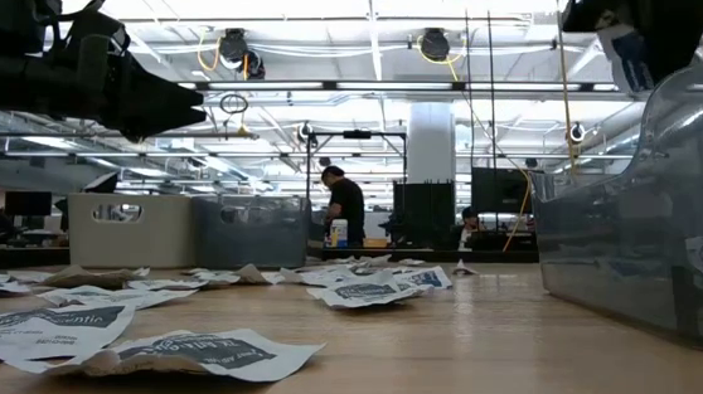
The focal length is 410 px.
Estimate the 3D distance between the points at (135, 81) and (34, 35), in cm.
11.3
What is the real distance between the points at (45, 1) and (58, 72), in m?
0.088
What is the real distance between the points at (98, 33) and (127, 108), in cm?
6.8
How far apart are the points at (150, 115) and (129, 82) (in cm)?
9.1
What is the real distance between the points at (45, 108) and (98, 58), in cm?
10.0
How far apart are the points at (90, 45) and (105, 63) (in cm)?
1.8
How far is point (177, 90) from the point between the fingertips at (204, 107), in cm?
4.8
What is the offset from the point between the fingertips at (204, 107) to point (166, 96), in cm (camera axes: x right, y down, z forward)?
-1.4, 0.0, -5.2
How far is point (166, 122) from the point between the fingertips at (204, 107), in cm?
5.7
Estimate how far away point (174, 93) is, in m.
0.420
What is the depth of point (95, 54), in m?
0.354
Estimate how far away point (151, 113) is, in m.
0.482
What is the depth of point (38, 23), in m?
0.412
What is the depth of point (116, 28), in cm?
42.3
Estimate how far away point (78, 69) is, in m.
0.349
